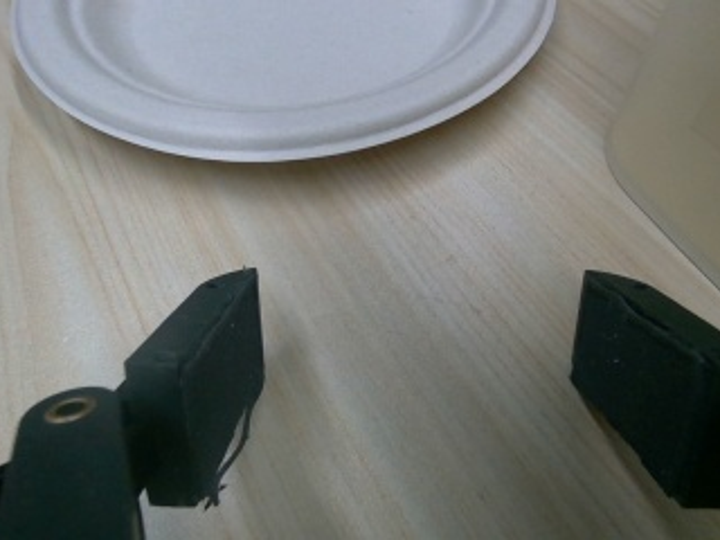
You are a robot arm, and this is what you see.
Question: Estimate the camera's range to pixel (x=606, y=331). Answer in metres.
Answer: 0.078

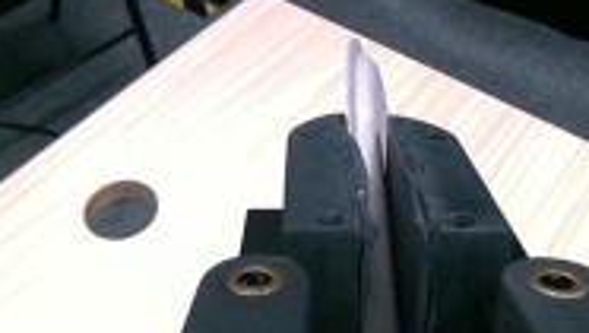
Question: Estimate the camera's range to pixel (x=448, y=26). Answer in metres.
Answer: 1.461

